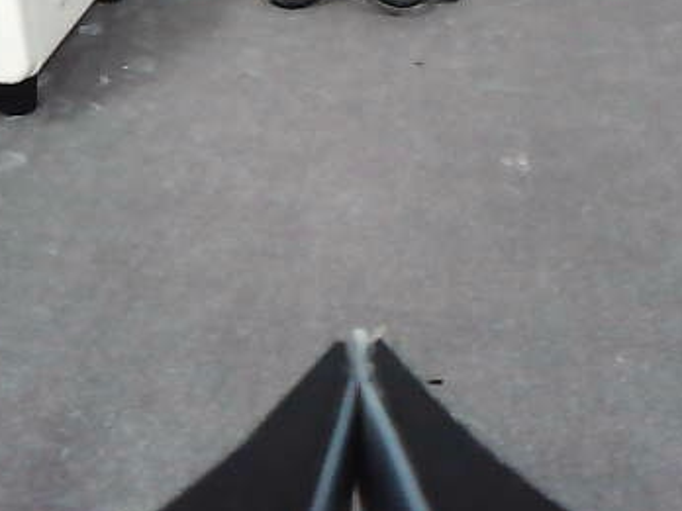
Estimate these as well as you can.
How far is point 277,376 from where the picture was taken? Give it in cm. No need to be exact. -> 29 cm.
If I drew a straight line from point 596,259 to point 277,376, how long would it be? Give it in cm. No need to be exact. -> 14 cm.
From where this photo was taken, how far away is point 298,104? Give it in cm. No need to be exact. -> 44 cm.
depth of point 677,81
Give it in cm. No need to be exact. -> 50 cm.
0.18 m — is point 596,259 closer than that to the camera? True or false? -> False.
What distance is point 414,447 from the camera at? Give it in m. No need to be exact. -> 0.10 m.
